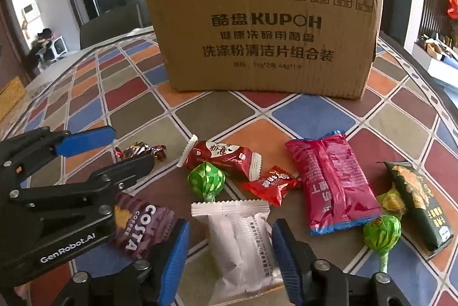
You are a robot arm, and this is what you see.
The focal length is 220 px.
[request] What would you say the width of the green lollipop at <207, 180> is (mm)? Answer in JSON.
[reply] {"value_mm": 24}
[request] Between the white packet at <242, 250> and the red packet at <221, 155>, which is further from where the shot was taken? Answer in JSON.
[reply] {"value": "red packet"}
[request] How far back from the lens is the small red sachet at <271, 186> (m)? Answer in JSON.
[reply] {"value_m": 0.135}
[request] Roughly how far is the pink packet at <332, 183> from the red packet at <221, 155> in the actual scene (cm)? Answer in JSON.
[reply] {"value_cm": 8.1}
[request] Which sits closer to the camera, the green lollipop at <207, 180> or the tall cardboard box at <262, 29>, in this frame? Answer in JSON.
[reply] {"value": "green lollipop"}
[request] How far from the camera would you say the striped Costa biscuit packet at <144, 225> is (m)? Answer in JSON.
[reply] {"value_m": 0.140}
